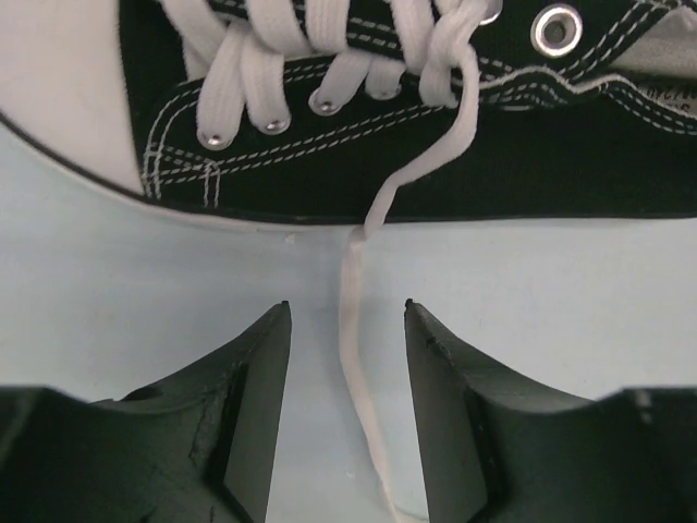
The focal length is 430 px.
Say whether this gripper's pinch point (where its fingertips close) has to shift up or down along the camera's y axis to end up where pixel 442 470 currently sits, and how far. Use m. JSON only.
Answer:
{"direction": "down", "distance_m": 0.028}

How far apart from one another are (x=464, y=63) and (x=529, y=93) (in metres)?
0.017

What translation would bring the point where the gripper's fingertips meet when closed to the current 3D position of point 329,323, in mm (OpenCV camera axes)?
(-8, 7, 32)

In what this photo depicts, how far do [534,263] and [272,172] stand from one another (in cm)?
10.9

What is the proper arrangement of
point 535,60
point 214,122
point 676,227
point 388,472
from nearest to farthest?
point 535,60 → point 214,122 → point 676,227 → point 388,472

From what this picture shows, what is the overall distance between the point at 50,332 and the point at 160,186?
0.109 meters

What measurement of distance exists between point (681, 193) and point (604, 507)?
0.396ft

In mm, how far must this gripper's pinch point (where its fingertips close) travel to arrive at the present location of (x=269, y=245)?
46

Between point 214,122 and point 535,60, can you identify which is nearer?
point 535,60

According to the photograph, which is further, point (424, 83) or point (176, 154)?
point (176, 154)

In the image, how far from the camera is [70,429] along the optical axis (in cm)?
3.9

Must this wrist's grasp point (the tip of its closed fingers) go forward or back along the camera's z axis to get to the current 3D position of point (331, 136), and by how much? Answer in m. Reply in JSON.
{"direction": "back", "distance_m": 0.027}

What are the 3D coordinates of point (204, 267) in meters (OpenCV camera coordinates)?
(-0.061, 0.001, 0.176)

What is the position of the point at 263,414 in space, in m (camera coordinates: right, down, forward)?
(-0.022, 0.037, 0.105)

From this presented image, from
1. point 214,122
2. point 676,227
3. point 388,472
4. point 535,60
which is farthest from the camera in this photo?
point 388,472

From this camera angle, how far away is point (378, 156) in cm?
12.6

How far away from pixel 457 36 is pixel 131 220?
0.143m

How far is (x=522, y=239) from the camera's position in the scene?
6.60 inches

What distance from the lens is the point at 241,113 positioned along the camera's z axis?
111 millimetres

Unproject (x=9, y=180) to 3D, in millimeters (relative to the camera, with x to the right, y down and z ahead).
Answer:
(-136, -33, 167)

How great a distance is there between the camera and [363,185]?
5.18 inches

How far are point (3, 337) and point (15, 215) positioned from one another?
5.9cm

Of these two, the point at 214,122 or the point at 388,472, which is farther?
the point at 388,472

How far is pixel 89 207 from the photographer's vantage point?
0.555 ft

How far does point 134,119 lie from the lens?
11.7 cm

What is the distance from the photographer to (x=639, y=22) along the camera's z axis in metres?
0.084

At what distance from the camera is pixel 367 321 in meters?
0.181
